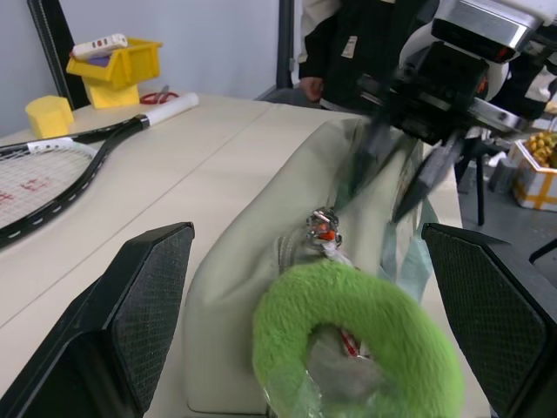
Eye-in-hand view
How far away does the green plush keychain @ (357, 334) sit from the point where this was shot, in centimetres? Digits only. 10.4
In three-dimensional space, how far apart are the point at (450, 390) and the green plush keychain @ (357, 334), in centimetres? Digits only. 2.8
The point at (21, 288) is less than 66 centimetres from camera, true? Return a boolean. true
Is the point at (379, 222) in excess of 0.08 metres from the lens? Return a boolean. true
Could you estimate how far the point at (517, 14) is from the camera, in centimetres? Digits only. 15.5
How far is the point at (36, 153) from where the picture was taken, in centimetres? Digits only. 53.6
